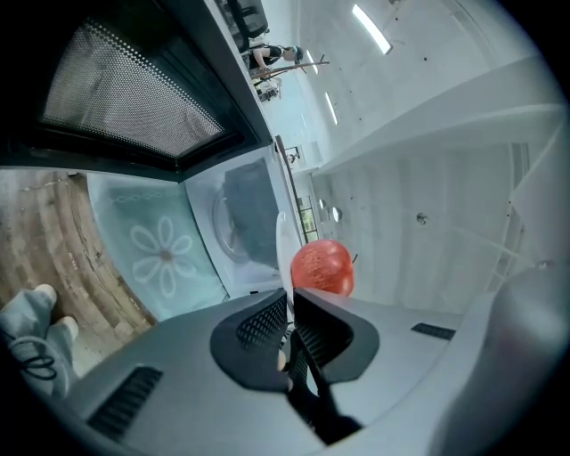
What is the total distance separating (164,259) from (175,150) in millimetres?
201

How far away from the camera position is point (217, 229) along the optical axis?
0.328 m

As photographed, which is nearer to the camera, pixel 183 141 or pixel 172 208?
pixel 183 141

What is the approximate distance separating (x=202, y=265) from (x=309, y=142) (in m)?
5.331

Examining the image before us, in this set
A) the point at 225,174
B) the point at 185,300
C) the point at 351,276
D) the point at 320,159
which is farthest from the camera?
the point at 320,159

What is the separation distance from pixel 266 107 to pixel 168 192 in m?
5.197

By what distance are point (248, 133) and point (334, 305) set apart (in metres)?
0.230

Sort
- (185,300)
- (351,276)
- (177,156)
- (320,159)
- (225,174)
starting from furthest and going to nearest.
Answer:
(320,159)
(225,174)
(185,300)
(177,156)
(351,276)

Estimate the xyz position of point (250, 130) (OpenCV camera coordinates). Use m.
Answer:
(-0.051, -0.139, 0.168)

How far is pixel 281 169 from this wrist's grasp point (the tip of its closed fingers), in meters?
0.217

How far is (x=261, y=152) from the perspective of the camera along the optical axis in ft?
0.800

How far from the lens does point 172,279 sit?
209 mm

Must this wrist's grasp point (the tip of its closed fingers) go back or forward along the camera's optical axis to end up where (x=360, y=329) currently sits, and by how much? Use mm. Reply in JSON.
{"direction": "back", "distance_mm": 59}

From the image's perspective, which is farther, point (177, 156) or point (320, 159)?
point (320, 159)

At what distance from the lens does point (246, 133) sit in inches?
6.82

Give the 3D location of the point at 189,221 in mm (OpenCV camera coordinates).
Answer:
(-239, -12, 292)

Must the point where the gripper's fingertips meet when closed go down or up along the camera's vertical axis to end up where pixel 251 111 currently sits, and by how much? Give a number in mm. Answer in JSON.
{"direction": "up", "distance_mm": 191}

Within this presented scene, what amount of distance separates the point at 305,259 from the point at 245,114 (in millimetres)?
186

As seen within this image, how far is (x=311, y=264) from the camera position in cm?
13.8

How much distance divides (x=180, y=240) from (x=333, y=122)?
554.8 centimetres

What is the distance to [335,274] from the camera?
133 millimetres

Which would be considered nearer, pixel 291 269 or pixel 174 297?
pixel 291 269

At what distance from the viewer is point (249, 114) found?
135 mm

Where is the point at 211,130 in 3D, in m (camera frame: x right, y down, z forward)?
(-0.107, -0.139, 0.156)

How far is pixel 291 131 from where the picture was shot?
13.663ft

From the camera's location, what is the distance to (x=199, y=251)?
30.6 centimetres

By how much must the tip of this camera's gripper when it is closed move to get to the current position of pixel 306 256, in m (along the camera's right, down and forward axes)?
(0.014, -0.021, 0.031)
